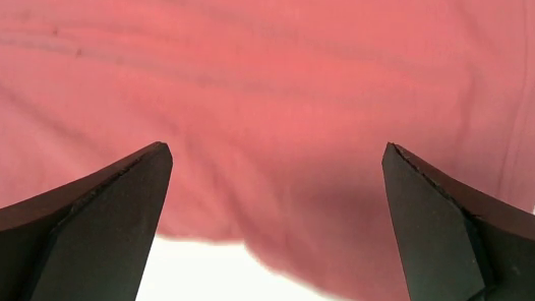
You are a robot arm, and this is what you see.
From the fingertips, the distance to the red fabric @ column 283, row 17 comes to 149 mm.
